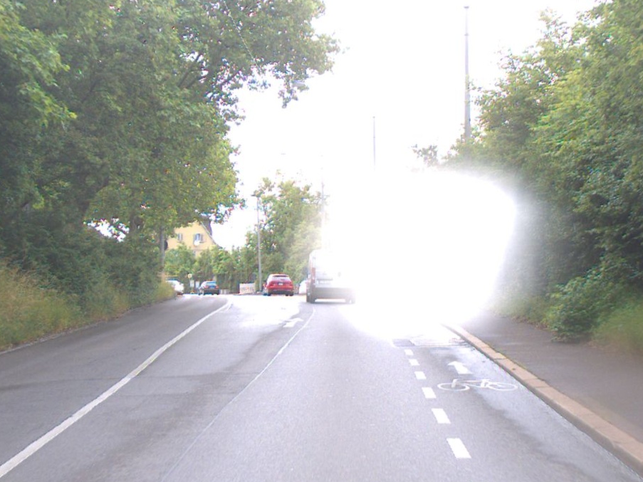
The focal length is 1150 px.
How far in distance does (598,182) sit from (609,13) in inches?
176

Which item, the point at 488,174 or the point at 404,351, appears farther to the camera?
the point at 488,174

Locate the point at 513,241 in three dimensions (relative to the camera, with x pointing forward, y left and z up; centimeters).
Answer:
(3308, -556, -3)

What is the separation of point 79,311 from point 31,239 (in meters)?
2.31

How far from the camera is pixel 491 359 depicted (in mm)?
17663

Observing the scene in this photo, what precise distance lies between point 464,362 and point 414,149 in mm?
39676

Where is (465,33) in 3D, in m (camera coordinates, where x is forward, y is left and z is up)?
(40.27, -5.04, 6.95)

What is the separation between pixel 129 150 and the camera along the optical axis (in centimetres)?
3283

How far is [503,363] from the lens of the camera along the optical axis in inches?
657

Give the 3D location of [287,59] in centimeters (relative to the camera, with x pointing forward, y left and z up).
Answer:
(4389, 131, 658)

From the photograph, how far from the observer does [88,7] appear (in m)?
25.2

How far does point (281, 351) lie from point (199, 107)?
71.9ft

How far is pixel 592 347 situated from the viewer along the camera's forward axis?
17.8 m

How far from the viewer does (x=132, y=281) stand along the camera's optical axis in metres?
41.6

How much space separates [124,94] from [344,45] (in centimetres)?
1431

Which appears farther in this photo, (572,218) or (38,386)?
(572,218)

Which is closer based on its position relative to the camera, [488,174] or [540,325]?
[540,325]

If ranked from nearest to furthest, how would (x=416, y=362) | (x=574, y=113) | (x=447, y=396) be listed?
(x=447, y=396) < (x=416, y=362) < (x=574, y=113)

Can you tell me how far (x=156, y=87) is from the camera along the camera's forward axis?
107ft

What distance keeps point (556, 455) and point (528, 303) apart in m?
18.1

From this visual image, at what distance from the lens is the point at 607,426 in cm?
989

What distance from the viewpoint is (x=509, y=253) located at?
111ft

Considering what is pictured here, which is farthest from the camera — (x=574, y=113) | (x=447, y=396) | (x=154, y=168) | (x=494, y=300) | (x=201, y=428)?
(x=154, y=168)
